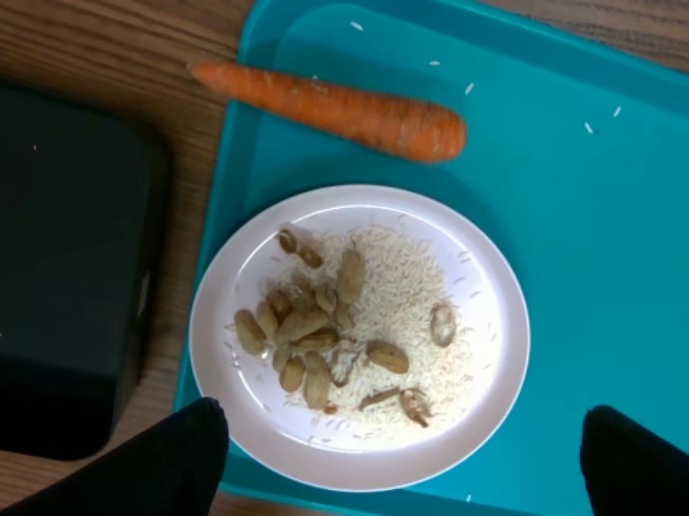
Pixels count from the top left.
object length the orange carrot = 121 millimetres
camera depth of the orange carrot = 218 millimetres
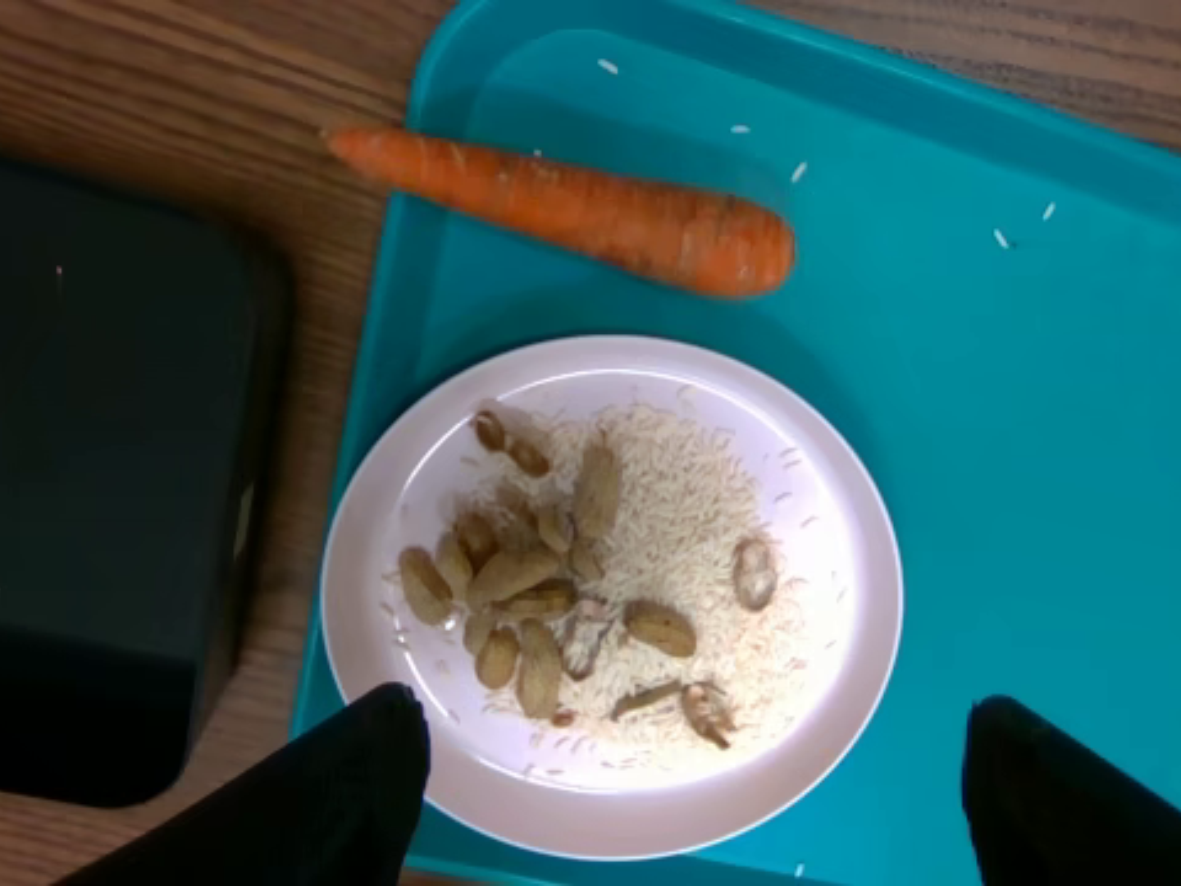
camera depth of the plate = 291 millimetres
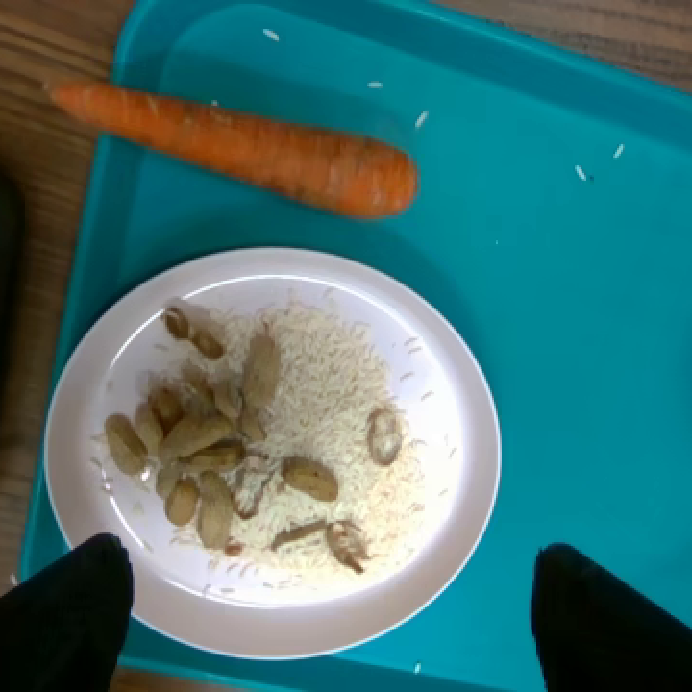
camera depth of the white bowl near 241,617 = 288 millimetres
